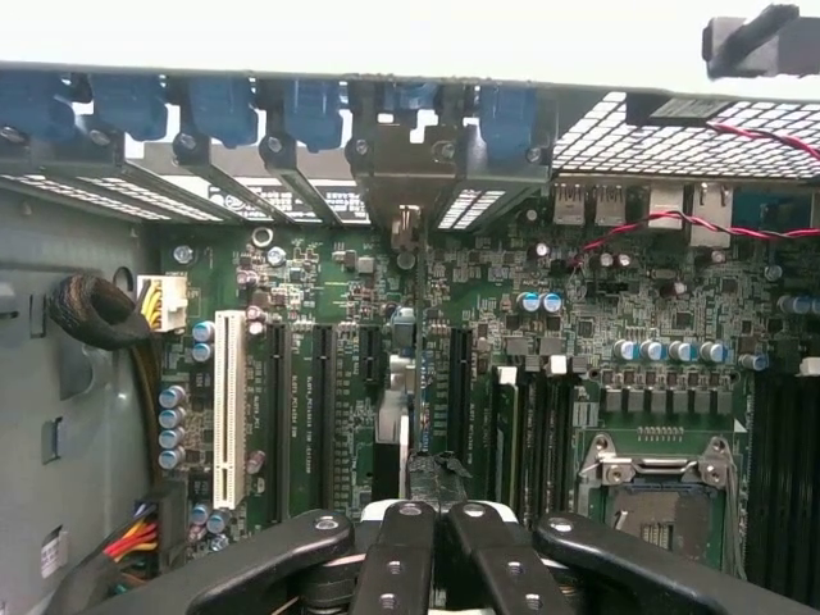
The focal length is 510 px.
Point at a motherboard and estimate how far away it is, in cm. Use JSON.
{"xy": [579, 368], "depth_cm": 21.2}
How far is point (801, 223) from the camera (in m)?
0.22
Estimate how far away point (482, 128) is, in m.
0.11
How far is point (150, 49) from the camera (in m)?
0.08
